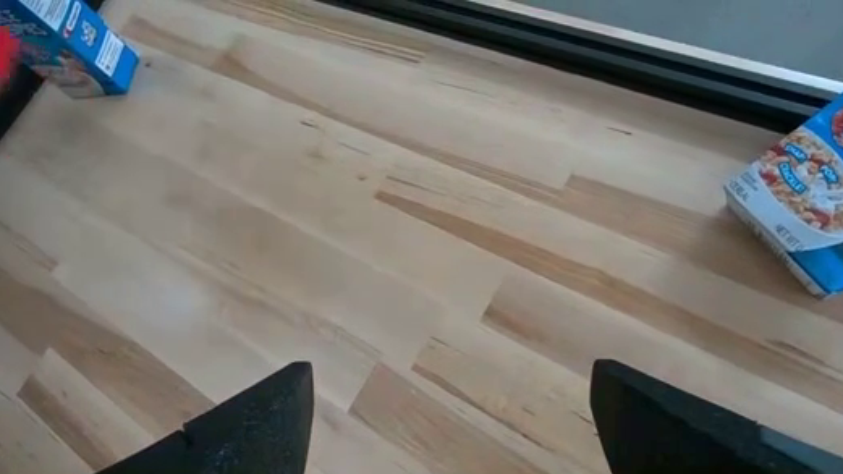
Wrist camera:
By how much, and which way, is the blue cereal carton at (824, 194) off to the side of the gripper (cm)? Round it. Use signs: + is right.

19

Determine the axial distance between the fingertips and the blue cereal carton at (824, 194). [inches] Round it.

6

